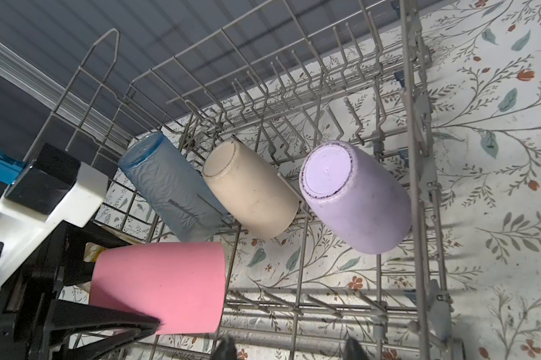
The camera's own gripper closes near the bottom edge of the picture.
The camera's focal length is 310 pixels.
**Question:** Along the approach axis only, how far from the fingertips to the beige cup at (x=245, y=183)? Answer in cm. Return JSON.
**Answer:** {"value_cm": 23}

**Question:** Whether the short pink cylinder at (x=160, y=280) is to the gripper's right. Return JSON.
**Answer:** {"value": false}

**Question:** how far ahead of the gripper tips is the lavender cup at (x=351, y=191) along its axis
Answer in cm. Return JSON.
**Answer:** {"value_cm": 14}

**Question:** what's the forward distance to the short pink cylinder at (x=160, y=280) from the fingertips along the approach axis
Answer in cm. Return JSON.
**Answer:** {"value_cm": 13}

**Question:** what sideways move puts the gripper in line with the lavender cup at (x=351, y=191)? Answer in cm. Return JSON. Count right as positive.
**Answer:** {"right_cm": 5}

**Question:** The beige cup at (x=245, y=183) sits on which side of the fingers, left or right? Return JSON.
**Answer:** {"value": "left"}

